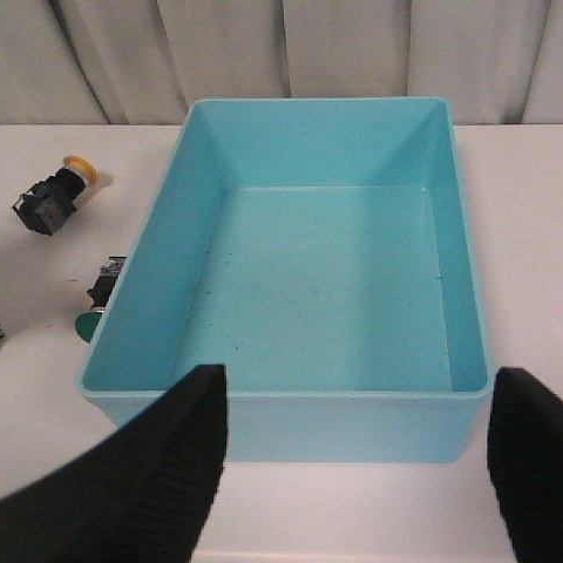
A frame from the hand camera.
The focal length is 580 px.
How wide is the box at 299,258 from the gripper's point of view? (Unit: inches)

9.3in.

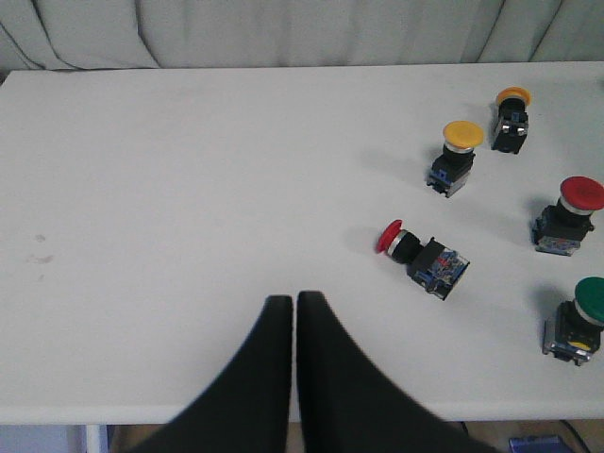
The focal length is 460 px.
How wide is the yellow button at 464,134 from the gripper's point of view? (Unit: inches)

1.5in.

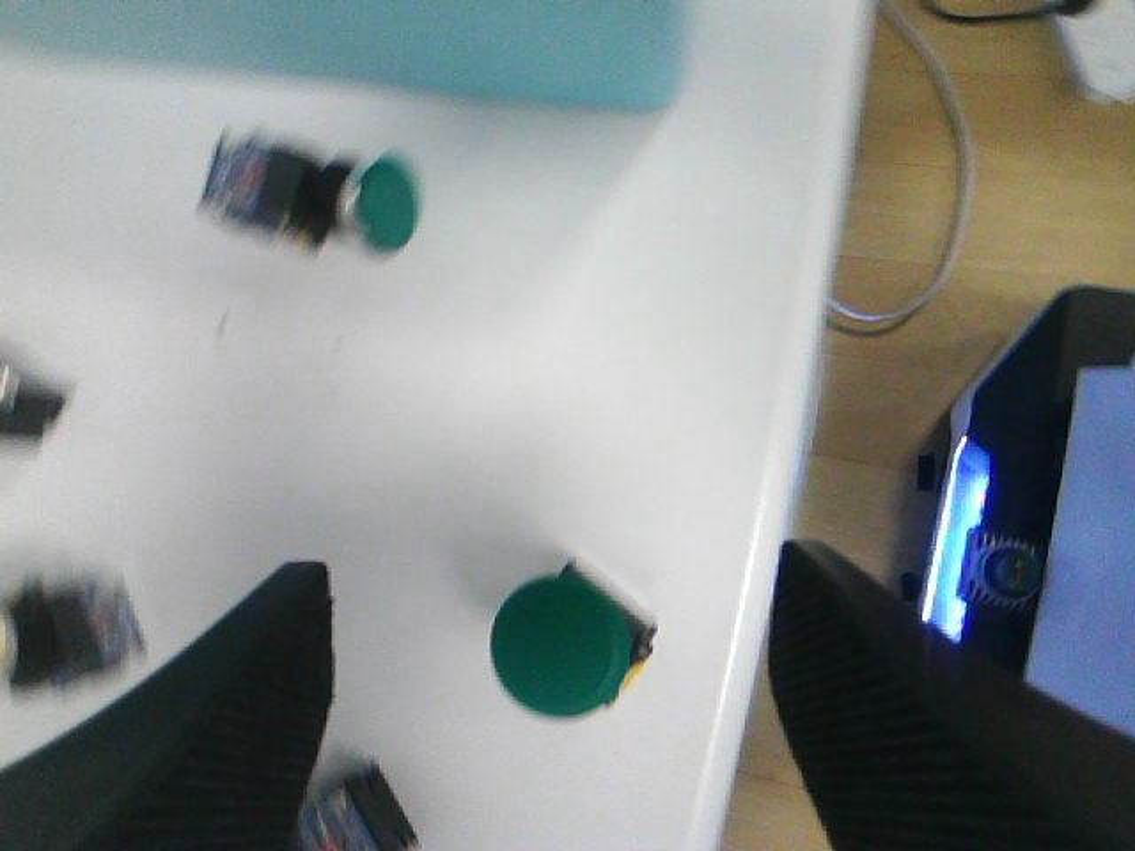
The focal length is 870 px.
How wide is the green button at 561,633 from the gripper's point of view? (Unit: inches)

1.5in.

